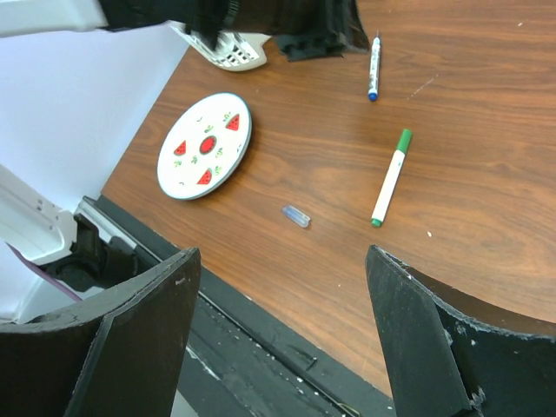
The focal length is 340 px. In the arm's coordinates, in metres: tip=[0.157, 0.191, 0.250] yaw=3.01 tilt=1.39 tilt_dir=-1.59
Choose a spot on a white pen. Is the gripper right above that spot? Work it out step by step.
White pen: at (371, 91)
Spot straight below the gripper: (408, 329)
Gap right in the picture ≈ 0.006 m (as if seen from straight overhead; perspective puts the point's pixel left of the landing spot)
Gap up in the picture ≈ 0.296 m
Picture right, in the arm's axes = (cos(yaw), sin(yaw)) = (cos(3.01), sin(3.01)) = (-0.991, 0.131)
Picture up, in the arm's axes = (-sin(yaw), cos(yaw)) = (-0.131, -0.991)
Move = gap right * picture right + gap up * picture up = 0.006 * (-0.991, 0.131) + 0.296 * (-0.131, -0.991) = (-0.045, -0.293) m
Goal = tip + move = (0.157, 0.191) + (-0.045, -0.293) = (0.112, -0.102) m
Distance to move = sqrt((-0.045)^2 + (-0.293)^2) = 0.296 m
Lined up (within 0.02 m)? 0.296 >= 0.02, so no
